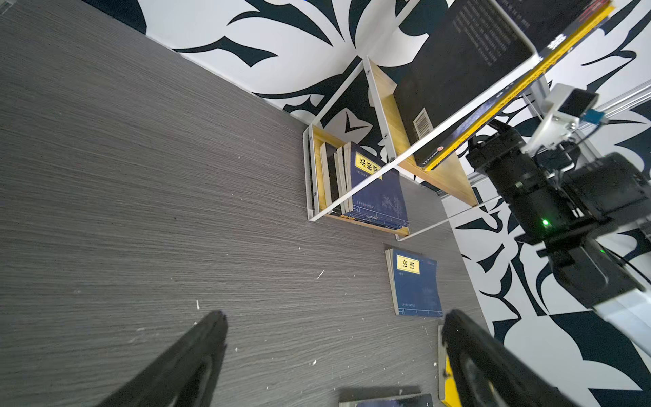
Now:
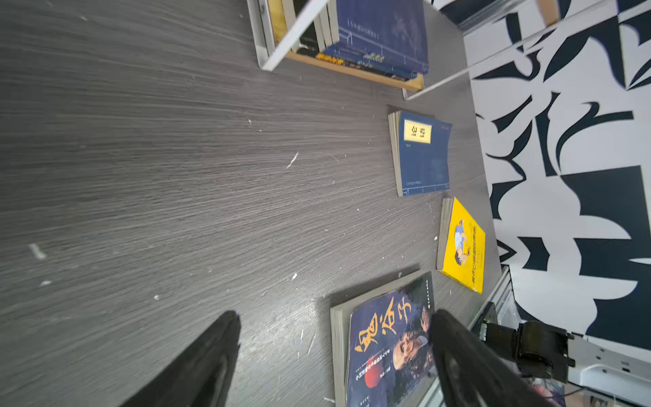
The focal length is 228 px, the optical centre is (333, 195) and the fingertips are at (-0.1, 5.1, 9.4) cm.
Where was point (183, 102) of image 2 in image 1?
[270, 236]
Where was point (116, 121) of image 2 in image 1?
[241, 243]
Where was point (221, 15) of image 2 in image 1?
[293, 195]
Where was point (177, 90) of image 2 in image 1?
[269, 230]
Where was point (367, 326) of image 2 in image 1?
out of view
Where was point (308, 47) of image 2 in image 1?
[336, 212]
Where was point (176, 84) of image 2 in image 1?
[268, 227]
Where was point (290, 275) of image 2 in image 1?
[311, 360]
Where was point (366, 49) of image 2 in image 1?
[367, 213]
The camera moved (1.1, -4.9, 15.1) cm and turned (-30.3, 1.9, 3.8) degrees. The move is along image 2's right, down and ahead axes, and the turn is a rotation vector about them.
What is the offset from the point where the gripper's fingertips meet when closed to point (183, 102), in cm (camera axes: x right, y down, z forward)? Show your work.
Same point in image 1: (270, 236)
Lens distortion: small
With the camera's turn undone = (270, 236) rotated by (30.3, -1.9, -3.8) degrees = (258, 116)
Disparity in x = 258 - 183 = 75 px
Pixels from centre = 258 - 333 = -75 px
Depth = (focal length × move right - pixels from centre × move ahead) / disparity = (228 × 1.1 - (-75) × 15.1) / 75 = (250.8 - (-1132.5)) / 75 = 1383.3 / 75 = 18.4 cm
Right of the camera ≈ -12.2 cm
Down from the camera ≈ -7.0 cm
Offset = (right, down, depth) - fingertips = (-12.2, -7.0, 18.4) - (-0.1, 5.1, 9.4) = (-12.1, -12.1, 9.0) cm
Between the fingers? no
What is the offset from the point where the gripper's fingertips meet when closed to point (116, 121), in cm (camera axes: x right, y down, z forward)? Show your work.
Same point in image 1: (241, 243)
Lens distortion: small
With the camera's turn undone = (241, 243) rotated by (30.3, -1.9, -3.8) degrees = (229, 126)
Disparity in x = 229 - 116 = 113 px
Pixels from centre = 229 - 333 = -104 px
Depth = (focal length × move right - pixels from centre × move ahead) / disparity = (228 × 1.1 - (-104) × 15.1) / 113 = (250.8 - (-1570.4)) / 113 = 1821.2 / 113 = 16.1 cm
Right of the camera ≈ -15.5 cm
Down from the camera ≈ -4.8 cm
Offset = (right, down, depth) - fingertips = (-15.5, -4.8, 16.1) - (-0.1, 5.1, 9.4) = (-15.4, -9.9, 6.7) cm
Between the fingers? no
